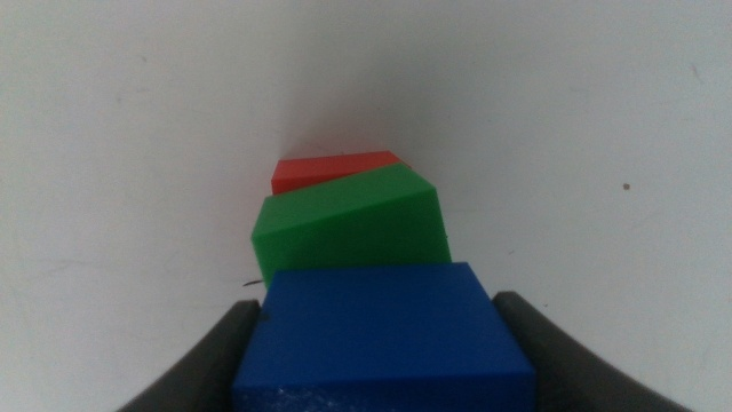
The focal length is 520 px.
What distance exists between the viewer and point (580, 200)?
238 millimetres

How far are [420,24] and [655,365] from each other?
20.3cm

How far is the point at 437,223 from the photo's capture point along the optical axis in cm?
13.4

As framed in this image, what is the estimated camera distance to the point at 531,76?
8.84 inches

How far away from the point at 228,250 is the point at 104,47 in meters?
0.09

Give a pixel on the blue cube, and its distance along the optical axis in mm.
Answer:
(383, 332), 98 mm

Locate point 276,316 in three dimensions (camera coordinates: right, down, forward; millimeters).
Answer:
(-19, 22, 106)

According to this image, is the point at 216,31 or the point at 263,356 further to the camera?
the point at 216,31

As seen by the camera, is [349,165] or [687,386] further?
[687,386]

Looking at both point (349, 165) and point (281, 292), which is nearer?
point (281, 292)

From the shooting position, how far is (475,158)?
22.9 centimetres

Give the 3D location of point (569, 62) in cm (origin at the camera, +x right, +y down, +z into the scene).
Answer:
(8.5, -6.3, 22.5)

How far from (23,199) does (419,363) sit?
0.646ft

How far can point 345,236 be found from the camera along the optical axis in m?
0.13

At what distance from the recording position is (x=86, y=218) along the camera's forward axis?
21.6cm

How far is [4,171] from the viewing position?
209 mm

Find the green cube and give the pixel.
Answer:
(348, 229)

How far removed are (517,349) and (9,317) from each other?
0.22 m

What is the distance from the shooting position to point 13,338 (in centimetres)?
22.3
